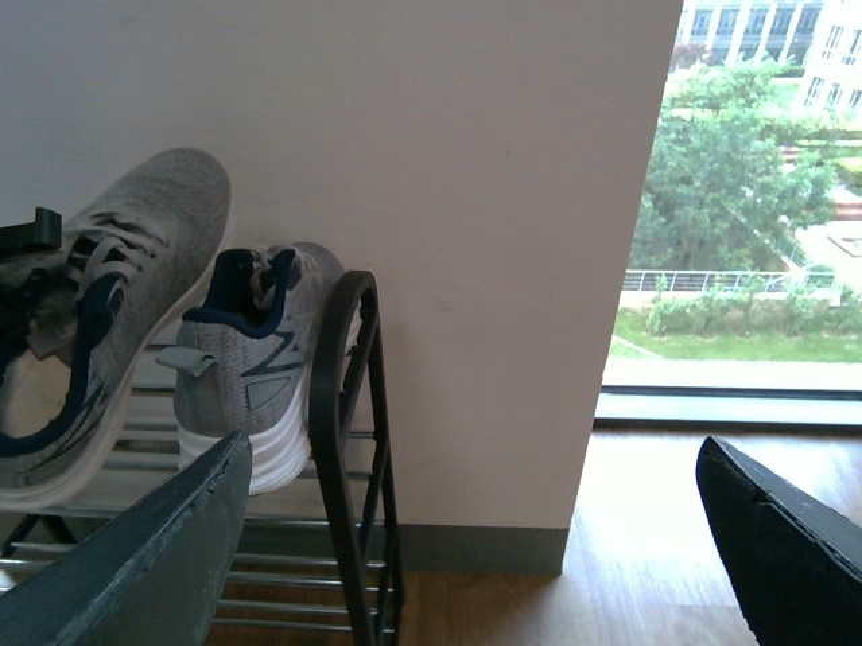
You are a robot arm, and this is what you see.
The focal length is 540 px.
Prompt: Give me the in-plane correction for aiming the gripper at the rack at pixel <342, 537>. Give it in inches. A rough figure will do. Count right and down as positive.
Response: (-3, 8)

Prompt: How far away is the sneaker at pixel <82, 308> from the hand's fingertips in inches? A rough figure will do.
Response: 11

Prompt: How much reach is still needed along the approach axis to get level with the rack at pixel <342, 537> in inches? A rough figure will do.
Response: 6

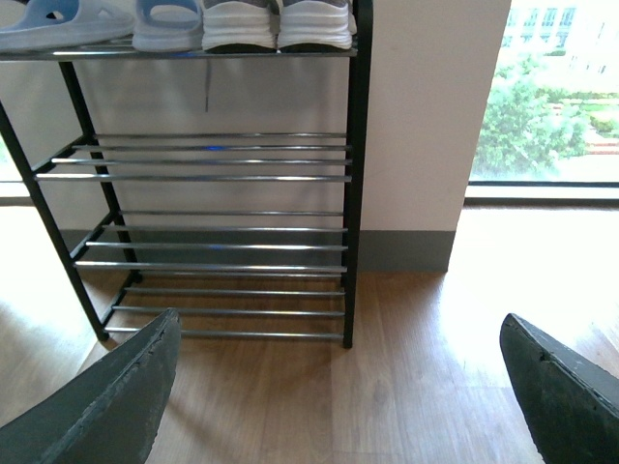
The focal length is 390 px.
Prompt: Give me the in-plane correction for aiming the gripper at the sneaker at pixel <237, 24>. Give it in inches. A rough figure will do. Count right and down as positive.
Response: (-4, -2)

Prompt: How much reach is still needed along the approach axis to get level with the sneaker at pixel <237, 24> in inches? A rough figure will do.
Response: 16

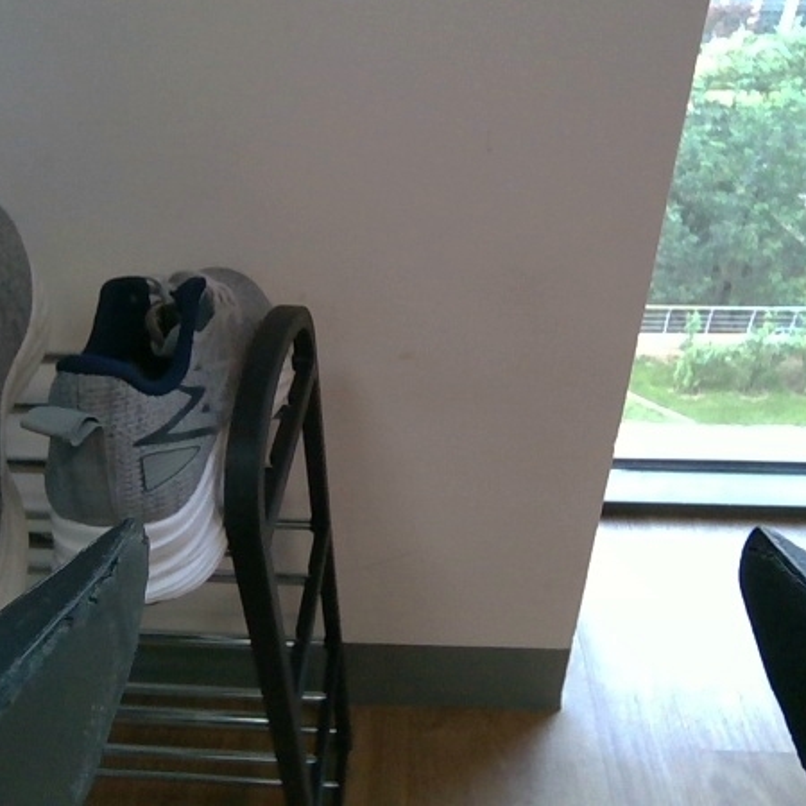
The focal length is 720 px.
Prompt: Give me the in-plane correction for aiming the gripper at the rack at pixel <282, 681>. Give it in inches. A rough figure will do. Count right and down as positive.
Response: (-2, 9)

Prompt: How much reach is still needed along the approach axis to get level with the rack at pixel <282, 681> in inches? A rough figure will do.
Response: 6

